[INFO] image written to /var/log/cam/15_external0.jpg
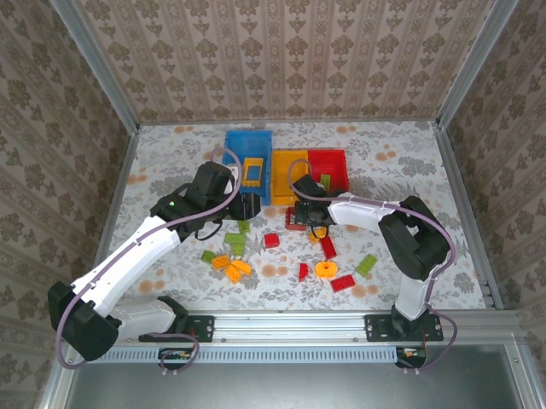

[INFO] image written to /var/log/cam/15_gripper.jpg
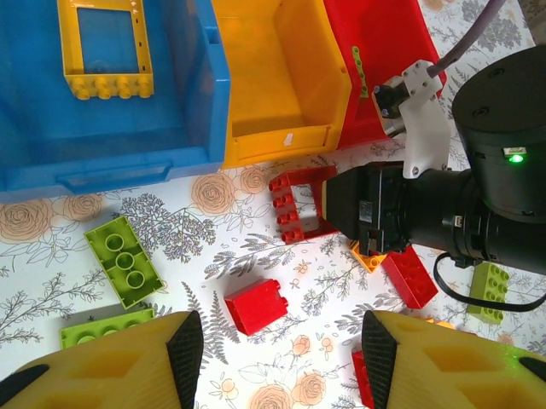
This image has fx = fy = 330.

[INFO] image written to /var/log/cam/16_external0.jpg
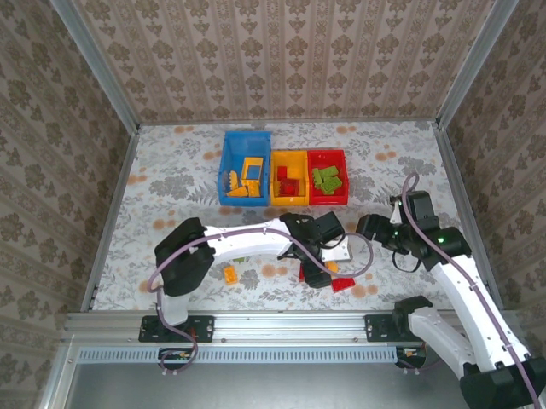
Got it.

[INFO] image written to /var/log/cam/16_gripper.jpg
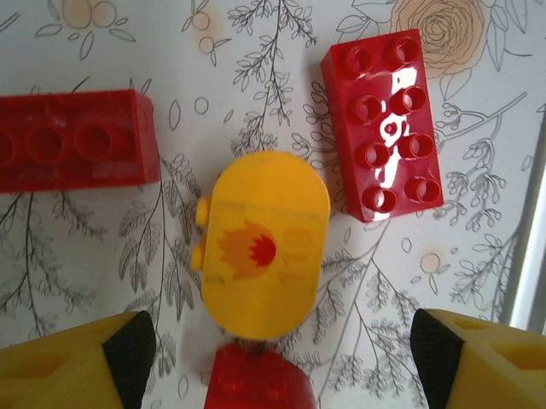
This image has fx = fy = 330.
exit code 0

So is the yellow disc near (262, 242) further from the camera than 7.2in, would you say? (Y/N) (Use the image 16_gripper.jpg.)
N.
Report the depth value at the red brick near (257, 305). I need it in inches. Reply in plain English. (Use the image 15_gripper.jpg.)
Around 10.5in.
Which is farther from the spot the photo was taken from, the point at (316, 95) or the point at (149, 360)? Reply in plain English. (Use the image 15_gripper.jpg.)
The farther one is the point at (316, 95).
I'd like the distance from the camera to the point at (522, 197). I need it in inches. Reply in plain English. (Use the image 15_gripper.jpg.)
Its depth is about 6.0in.
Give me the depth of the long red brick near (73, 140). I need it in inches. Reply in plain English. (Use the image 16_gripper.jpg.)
That's 4.3in.
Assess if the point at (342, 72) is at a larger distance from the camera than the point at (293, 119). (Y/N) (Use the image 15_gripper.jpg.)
N.
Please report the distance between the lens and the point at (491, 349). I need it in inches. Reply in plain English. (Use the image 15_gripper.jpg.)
Approximately 2.6in.
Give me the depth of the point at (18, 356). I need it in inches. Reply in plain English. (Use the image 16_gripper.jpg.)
I'd estimate 2.6in.
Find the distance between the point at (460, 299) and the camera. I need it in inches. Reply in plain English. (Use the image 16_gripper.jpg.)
5.8in, roughly.
